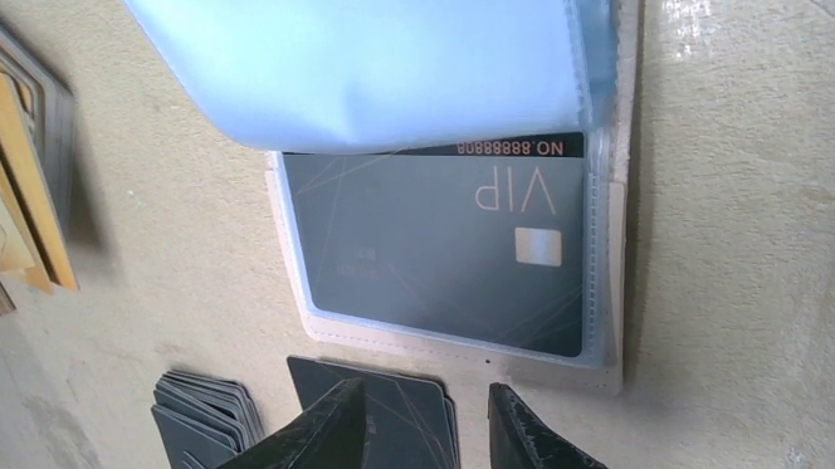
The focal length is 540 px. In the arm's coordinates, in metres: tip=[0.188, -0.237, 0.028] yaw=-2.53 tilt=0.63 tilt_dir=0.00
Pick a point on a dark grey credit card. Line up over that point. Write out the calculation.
Dark grey credit card: at (440, 248)
Going straight down, the gripper lands at: (459, 357)
Gap right in the picture ≈ 0.000 m
Gap up in the picture ≈ 0.039 m
Picture right, in the arm's axes = (cos(yaw), sin(yaw)) = (cos(-2.53), sin(-2.53)) = (-0.819, -0.574)
Picture up, in the arm's axes = (-sin(yaw), cos(yaw)) = (0.574, -0.819)
Move = gap right * picture right + gap up * picture up = 0.000 * (-0.819, -0.574) + 0.039 * (0.574, -0.819) = (0.022, -0.032) m
New position = tip + move = (0.188, -0.237) + (0.022, -0.032) = (0.210, -0.269) m
Distance to move = sqrt(0.022^2 + (-0.032)^2) = 0.039 m
Lined up before the move (within 0.02 m)? 0.039 >= 0.02, so no
